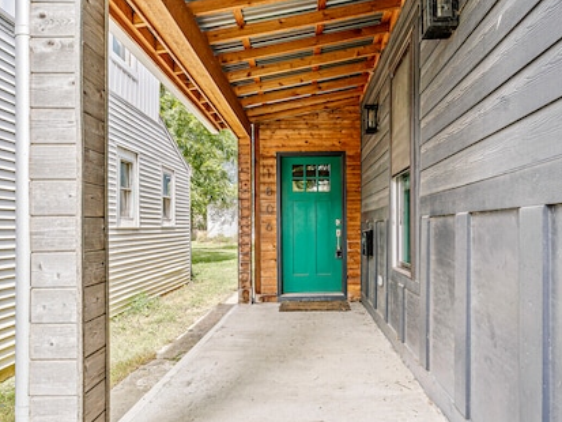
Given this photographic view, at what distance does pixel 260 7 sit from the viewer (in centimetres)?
321

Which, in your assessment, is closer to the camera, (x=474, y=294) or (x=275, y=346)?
(x=474, y=294)

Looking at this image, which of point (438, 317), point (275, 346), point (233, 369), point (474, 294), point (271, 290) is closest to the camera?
point (474, 294)

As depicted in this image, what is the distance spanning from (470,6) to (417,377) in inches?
82.6

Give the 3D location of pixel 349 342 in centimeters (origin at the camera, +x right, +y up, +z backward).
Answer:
(59, -113, -359)

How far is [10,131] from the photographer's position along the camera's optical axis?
151 inches

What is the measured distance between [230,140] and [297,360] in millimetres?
15153

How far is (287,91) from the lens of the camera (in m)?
4.95

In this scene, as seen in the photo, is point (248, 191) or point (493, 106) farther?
point (248, 191)

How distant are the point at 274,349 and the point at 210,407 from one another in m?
1.15

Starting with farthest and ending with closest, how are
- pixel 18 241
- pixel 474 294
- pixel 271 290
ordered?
pixel 271 290
pixel 474 294
pixel 18 241

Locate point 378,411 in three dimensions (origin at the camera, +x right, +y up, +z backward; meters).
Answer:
(0.53, -1.08, -2.22)

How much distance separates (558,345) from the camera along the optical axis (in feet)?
3.89

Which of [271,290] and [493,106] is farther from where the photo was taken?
[271,290]

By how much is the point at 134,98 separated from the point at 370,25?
13.9 ft

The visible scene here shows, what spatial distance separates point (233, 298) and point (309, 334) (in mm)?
2761

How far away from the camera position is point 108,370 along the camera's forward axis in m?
1.66

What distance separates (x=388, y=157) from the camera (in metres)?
3.79

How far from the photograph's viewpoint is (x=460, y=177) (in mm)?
1965

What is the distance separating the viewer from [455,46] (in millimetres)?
2100

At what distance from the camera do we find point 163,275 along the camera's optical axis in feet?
25.3

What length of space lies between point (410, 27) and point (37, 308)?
2798mm

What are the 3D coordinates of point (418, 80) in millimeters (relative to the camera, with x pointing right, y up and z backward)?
(895, 836, -2766)
